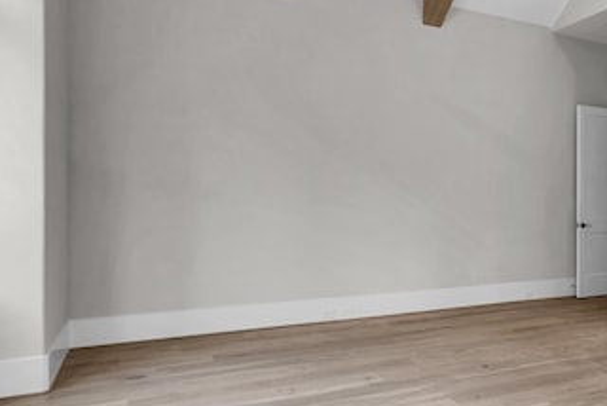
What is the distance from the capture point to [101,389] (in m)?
3.52

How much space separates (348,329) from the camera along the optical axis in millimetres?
4874

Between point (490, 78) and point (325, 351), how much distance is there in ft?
11.6

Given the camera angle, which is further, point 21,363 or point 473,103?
point 473,103

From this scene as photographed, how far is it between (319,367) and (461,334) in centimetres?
140

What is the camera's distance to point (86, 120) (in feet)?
15.4

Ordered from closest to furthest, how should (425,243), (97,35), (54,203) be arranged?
(54,203) < (97,35) < (425,243)

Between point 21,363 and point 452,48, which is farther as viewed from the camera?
point 452,48

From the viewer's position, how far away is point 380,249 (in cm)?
541

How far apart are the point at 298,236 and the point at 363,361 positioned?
62.4 inches

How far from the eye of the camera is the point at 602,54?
6.39 metres

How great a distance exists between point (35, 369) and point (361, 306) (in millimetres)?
2789

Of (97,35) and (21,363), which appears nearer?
(21,363)

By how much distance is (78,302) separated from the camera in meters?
4.65

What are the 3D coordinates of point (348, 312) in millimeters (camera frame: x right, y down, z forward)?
(456, 1045, 5273)

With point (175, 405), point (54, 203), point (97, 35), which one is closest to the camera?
point (175, 405)

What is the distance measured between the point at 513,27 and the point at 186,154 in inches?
150

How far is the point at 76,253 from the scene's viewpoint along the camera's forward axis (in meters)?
4.66

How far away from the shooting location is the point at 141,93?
15.7 ft

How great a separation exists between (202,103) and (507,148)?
3288 mm

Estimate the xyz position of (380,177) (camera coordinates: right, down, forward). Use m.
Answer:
(0.79, -0.25, 5.43)

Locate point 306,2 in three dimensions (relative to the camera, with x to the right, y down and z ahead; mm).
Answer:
(62, -1854, 5187)

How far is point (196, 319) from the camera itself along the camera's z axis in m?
4.87
